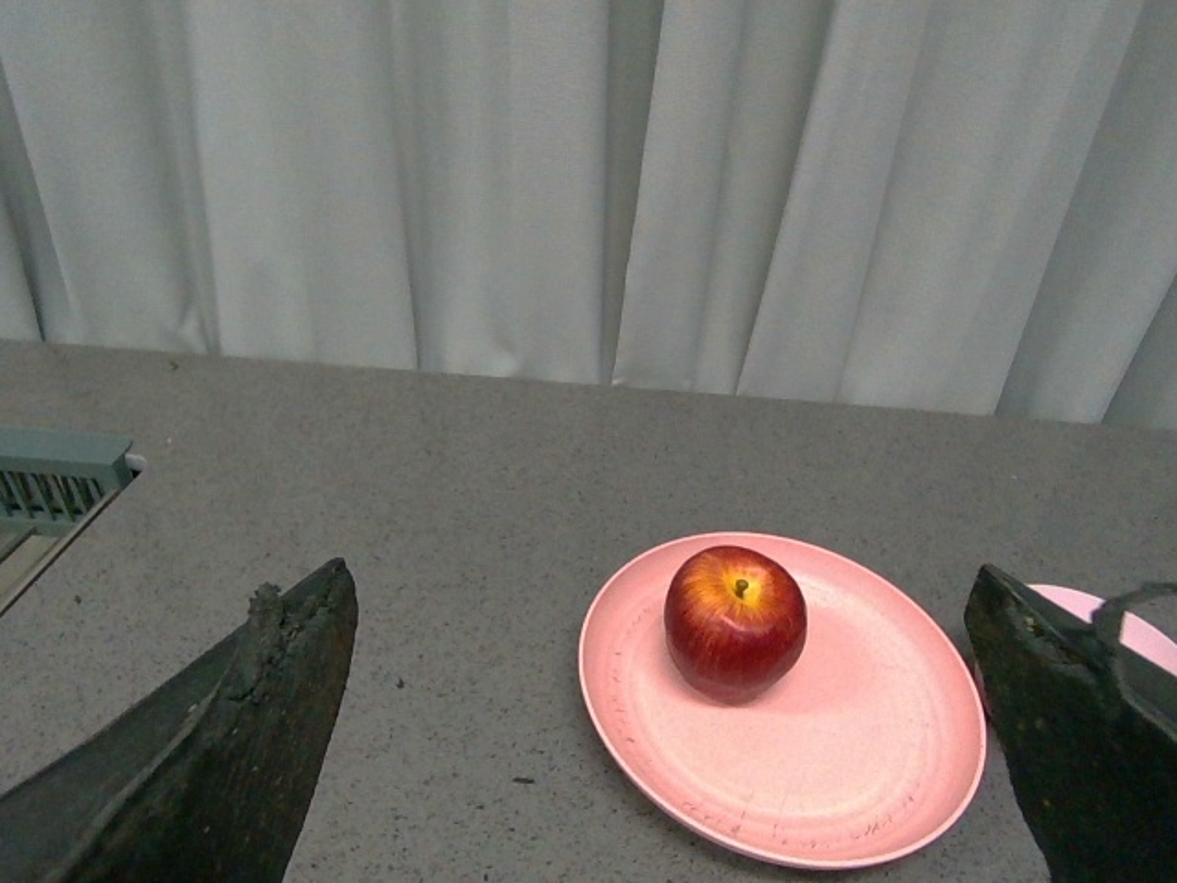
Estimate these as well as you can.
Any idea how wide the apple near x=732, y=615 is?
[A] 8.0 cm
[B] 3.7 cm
[A] 8.0 cm
